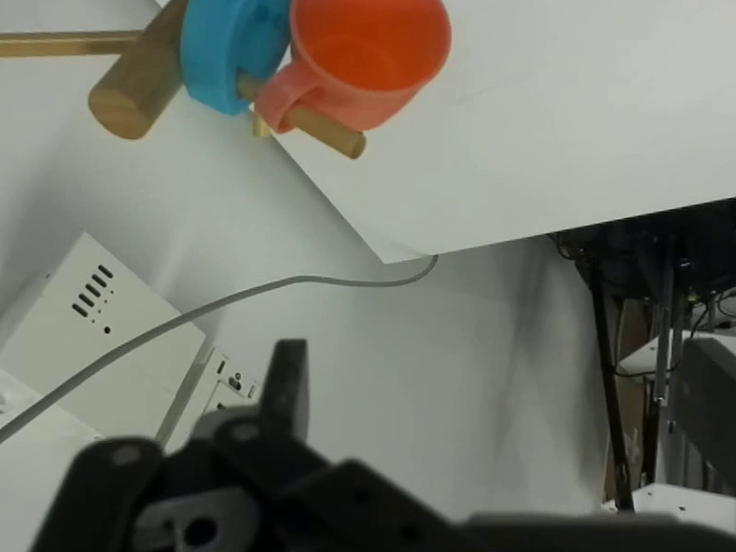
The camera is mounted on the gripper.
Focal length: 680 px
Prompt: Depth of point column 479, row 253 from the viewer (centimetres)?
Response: 119.7 cm.

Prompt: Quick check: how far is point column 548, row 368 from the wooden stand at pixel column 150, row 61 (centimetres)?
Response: 124.3 cm.

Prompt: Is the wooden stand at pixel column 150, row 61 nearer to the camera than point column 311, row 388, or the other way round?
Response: The wooden stand at pixel column 150, row 61.

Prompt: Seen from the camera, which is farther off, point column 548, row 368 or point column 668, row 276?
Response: Point column 548, row 368.

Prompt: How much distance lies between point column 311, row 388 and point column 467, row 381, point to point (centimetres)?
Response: 37.9 cm.

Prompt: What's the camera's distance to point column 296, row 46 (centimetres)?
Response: 23.0 cm.

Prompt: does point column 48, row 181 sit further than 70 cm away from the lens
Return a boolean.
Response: False

